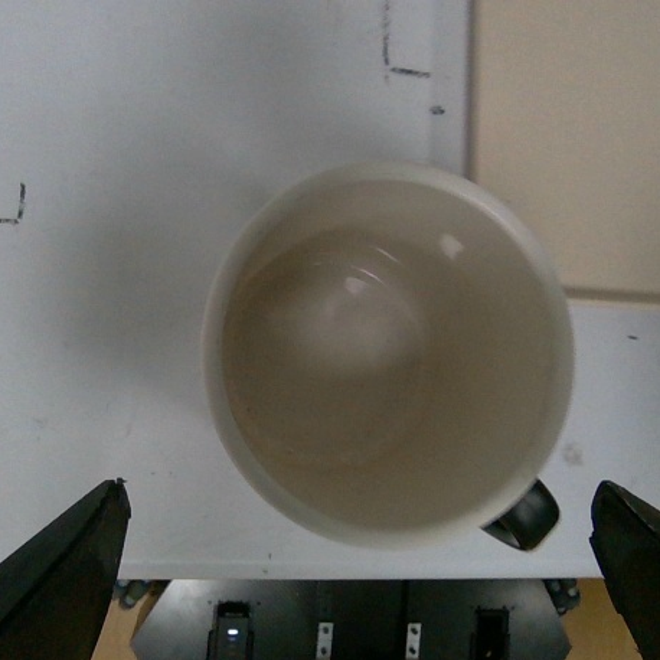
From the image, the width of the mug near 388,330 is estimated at 9.1 cm.
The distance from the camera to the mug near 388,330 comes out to 22.2 cm.
